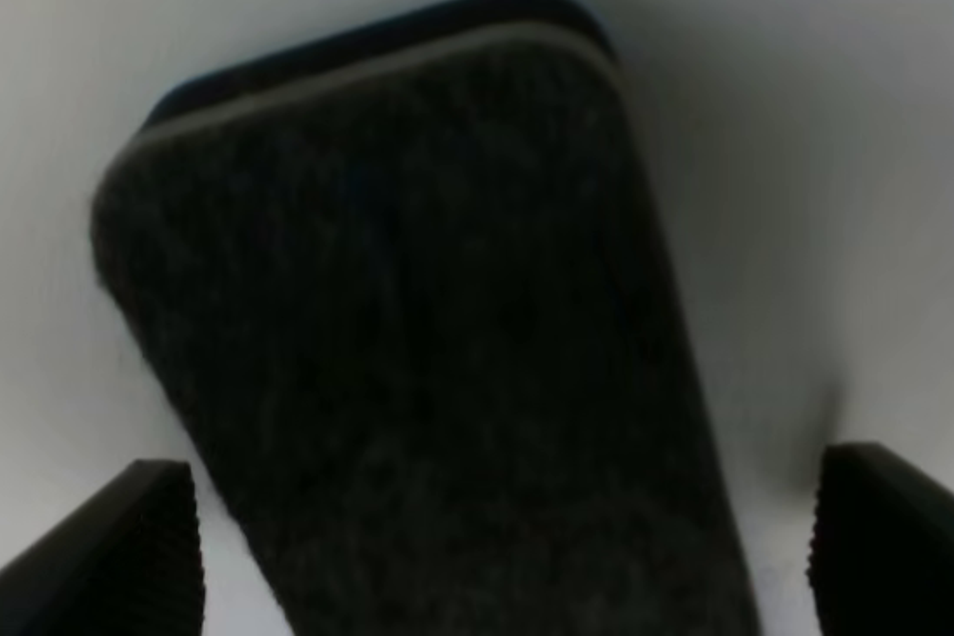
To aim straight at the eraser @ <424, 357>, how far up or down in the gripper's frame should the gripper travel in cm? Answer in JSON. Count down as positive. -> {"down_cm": -2.8}
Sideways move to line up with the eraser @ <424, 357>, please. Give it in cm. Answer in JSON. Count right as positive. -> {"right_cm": -0.9}
